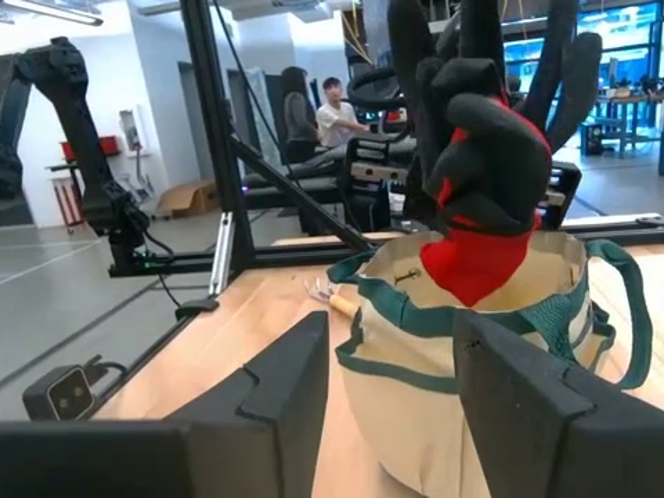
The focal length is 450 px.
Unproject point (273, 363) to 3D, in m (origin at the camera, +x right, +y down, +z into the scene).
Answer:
(-0.010, 0.019, 0.076)

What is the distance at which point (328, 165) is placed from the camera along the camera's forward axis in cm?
128.0

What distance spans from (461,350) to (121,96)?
6036 millimetres

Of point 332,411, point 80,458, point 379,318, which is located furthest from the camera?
point 332,411

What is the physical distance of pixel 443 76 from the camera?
0.228m

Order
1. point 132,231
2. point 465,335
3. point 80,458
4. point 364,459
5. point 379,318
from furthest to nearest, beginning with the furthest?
point 132,231
point 364,459
point 379,318
point 465,335
point 80,458

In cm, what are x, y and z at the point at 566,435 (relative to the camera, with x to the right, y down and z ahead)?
(3.2, 2.5, 5.9)

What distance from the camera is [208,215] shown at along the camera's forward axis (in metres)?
5.245

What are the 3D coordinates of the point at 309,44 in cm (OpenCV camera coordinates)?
(-25.8, -236.8, 521.9)

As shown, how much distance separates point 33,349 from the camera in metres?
2.730

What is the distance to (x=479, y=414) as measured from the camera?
87 millimetres

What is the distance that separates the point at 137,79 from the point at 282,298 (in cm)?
547.5

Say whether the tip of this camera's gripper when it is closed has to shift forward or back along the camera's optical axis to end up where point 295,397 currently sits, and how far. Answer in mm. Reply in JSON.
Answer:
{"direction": "back", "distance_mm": 43}

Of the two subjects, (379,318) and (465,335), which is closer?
(465,335)

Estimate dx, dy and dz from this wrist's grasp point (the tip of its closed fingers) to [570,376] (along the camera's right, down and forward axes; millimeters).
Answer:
(22, 2, -39)

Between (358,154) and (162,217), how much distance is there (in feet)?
17.591

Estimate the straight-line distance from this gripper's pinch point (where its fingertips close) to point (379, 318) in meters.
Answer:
0.146

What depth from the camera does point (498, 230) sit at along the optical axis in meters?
0.254

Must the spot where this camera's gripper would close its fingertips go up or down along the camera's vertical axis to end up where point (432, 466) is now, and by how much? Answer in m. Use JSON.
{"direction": "down", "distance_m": 0.113}

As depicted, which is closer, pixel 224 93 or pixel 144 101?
pixel 224 93

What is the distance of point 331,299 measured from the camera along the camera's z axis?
608 mm

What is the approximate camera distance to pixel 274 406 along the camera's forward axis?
62 millimetres

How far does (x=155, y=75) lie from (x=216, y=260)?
542.9 cm

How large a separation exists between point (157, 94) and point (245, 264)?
5.339 metres

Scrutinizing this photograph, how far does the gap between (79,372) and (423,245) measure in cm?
35.0

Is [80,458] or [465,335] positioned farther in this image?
[465,335]

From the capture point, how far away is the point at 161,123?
18.045 ft
